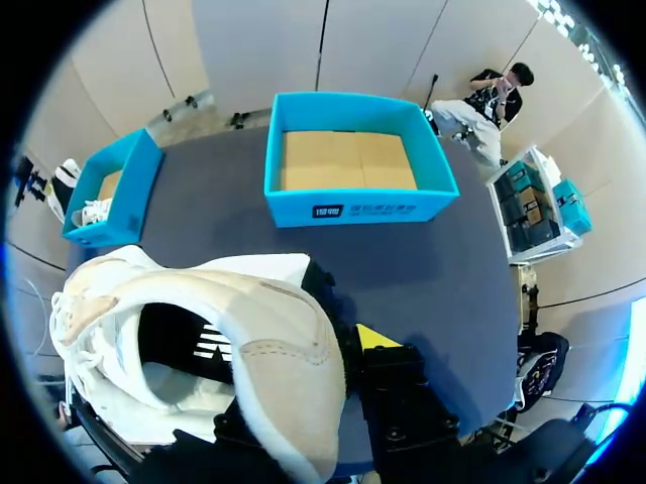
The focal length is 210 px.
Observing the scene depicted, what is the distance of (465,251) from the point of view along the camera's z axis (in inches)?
19.72

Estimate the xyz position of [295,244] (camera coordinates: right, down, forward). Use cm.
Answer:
(-8.9, -0.7, 44.5)

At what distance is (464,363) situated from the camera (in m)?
0.414

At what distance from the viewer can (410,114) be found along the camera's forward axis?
1.595 feet

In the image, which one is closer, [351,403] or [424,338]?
[351,403]

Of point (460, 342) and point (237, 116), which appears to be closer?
point (460, 342)

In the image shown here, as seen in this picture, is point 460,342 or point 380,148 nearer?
point 460,342

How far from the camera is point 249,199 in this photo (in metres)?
0.460

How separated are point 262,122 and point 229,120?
0.337 m

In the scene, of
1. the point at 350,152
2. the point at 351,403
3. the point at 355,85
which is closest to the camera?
the point at 351,403

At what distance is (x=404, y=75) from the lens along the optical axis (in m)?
1.269

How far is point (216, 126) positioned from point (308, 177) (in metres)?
1.650

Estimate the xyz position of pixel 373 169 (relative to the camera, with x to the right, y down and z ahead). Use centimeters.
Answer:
(9.6, -20.4, 52.4)

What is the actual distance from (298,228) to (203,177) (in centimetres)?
30.5

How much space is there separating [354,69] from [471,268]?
160.9cm

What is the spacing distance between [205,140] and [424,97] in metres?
1.957

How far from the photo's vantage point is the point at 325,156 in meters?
0.514

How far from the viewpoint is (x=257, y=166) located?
48.7 centimetres

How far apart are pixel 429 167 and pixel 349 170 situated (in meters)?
0.201

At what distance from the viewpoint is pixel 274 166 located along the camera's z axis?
37.0 centimetres

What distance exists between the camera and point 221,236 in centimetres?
42.7

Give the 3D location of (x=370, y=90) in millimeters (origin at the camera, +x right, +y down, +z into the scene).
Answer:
(287, -1347, 1432)

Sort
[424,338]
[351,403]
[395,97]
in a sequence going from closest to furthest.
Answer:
[351,403], [424,338], [395,97]
